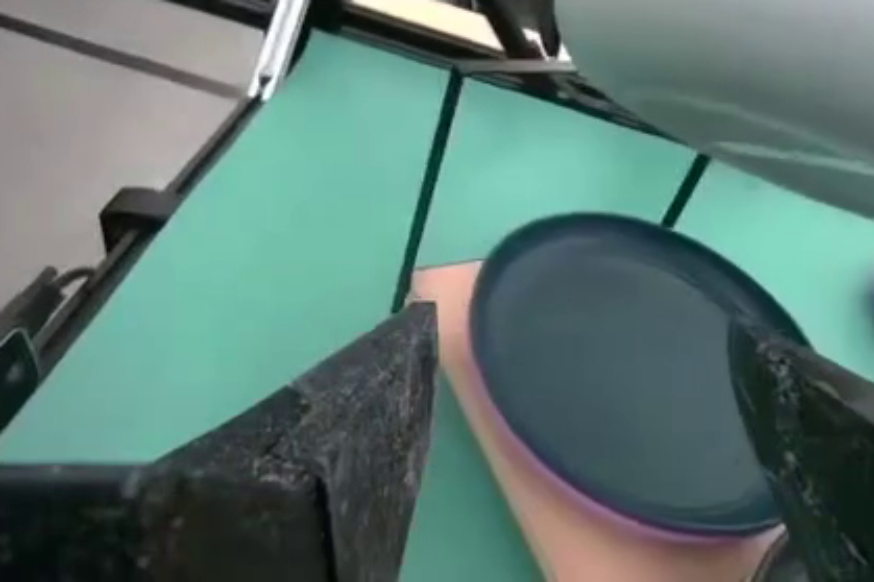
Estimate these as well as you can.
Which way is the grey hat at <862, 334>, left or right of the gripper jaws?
not visible
